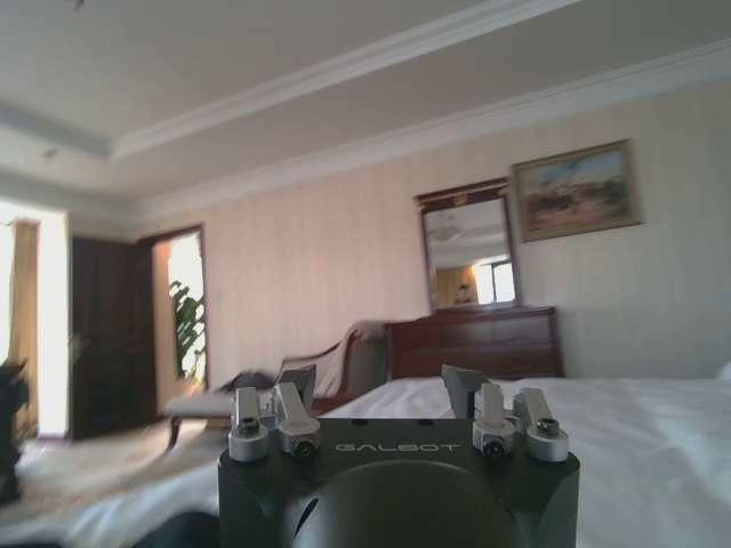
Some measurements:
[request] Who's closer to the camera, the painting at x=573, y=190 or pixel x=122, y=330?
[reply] The painting at x=573, y=190
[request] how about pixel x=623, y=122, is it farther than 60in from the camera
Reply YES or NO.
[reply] YES
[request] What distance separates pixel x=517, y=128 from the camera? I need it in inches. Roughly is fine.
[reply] Approx. 137in
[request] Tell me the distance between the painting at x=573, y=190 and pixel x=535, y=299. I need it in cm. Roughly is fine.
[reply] Approx. 85cm
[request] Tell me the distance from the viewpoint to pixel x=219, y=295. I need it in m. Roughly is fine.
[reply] Approx. 4.53m
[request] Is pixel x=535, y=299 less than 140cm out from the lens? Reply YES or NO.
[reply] NO
